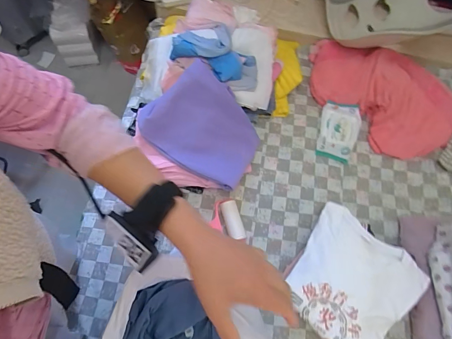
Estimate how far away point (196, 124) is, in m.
0.821
